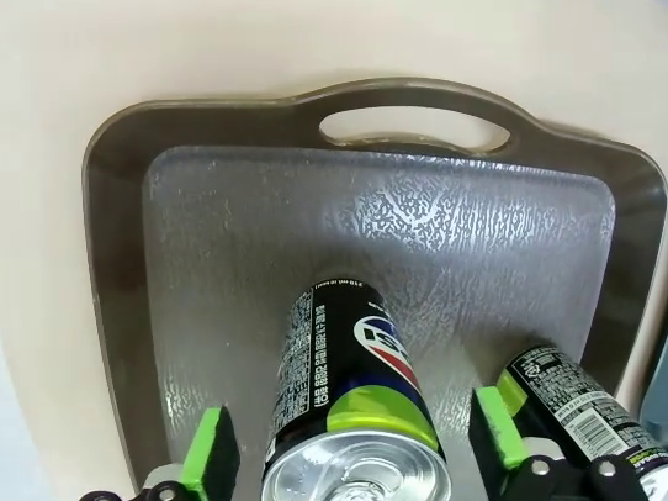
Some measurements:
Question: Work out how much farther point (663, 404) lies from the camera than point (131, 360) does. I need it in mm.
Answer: ~49 mm

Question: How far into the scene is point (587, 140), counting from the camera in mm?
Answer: ~180 mm

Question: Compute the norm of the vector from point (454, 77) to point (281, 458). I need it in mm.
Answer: ~176 mm

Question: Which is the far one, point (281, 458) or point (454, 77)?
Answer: point (454, 77)

